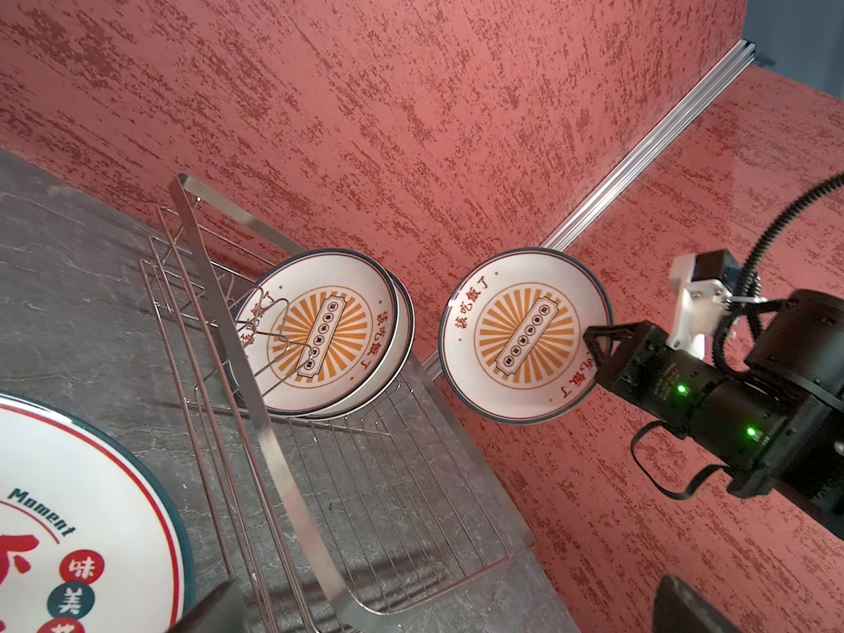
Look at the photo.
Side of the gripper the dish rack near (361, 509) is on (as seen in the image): left
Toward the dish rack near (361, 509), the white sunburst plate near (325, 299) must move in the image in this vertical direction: down.
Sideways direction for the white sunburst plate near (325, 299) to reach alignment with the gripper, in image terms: right.
